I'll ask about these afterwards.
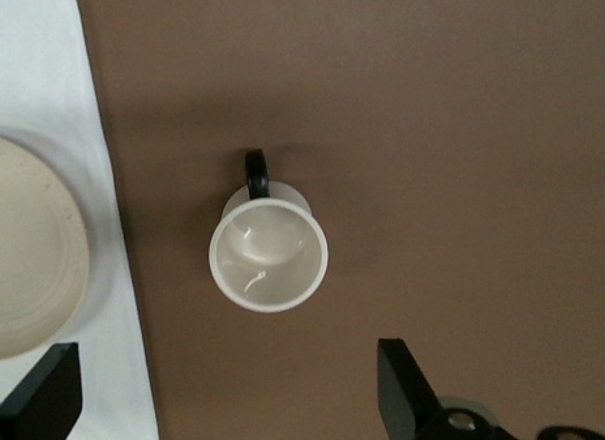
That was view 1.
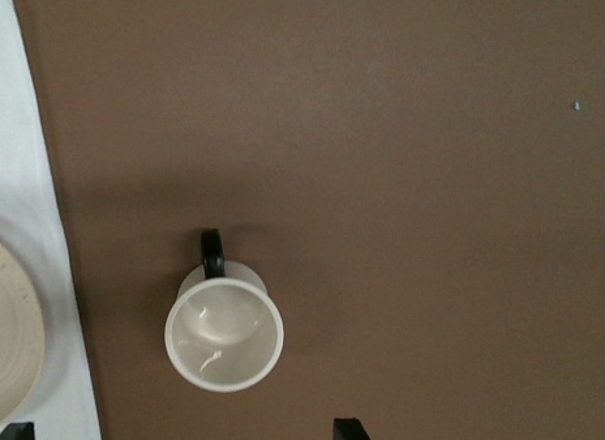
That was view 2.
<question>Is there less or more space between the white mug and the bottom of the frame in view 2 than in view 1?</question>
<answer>less</answer>
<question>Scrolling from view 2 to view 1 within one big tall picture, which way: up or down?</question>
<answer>down</answer>
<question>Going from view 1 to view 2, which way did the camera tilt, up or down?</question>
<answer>up</answer>
